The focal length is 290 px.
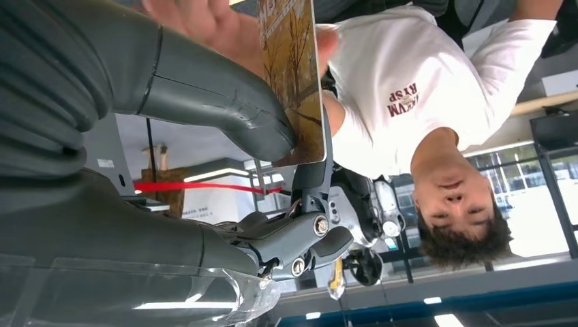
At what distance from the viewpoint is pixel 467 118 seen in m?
0.74

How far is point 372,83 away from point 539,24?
0.41 m

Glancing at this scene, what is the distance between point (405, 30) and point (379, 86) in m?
0.16

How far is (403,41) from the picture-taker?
723mm

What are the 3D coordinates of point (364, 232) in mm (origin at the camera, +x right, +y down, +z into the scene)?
(464, 394, 1769)

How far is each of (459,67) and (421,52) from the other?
0.10 metres

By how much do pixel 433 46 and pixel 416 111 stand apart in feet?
0.53

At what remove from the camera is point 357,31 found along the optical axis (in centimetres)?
76.5

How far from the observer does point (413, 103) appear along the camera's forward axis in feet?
2.32

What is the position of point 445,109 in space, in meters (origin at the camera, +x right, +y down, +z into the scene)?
(0.387, -0.143, 0.718)

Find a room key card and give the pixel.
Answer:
[293,75]

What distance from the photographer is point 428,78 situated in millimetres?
700

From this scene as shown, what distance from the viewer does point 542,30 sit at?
0.70 meters

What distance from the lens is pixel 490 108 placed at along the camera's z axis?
0.76m

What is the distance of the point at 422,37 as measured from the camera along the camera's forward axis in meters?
0.72
